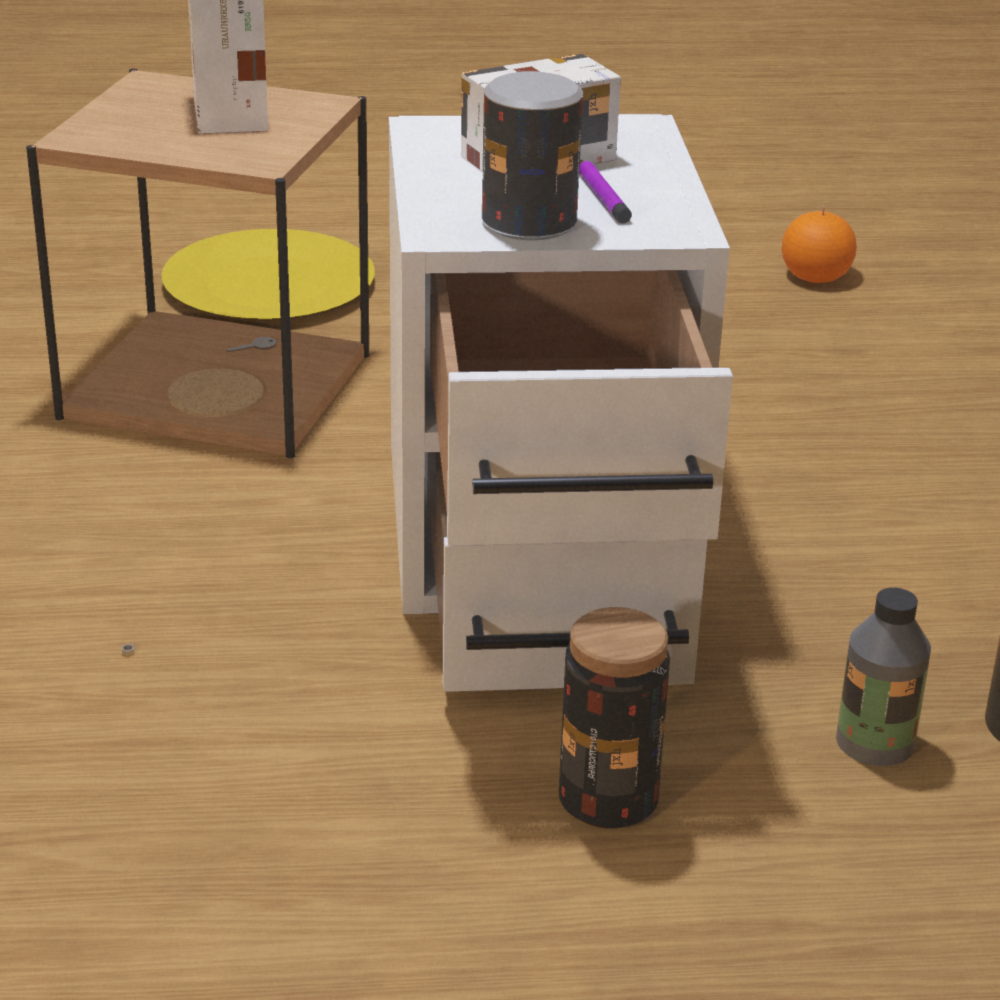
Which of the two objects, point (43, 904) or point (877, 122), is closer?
point (43, 904)

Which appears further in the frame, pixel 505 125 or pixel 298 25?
pixel 298 25

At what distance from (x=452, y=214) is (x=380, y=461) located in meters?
0.38

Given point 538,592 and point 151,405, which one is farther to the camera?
point 151,405

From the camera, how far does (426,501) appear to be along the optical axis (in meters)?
1.78

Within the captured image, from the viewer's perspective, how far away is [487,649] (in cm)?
147.4

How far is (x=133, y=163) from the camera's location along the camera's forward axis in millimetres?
1762

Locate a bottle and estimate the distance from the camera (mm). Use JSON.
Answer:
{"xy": [884, 682], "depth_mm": 1459}

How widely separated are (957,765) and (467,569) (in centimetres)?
40.0

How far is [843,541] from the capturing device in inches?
69.62

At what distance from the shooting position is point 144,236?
204.9cm

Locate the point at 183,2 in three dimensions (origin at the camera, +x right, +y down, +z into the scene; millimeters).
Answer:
(-486, -763, 3046)

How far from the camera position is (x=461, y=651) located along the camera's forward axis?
1515 mm

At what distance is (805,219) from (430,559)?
0.74 meters

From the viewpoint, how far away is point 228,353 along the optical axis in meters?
2.02

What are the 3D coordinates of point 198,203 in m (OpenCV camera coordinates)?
(-0.362, -0.356, 2.383)

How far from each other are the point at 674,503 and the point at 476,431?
0.16 metres

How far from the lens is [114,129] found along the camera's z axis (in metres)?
1.82

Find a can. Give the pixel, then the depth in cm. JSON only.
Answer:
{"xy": [531, 155], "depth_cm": 146.9}
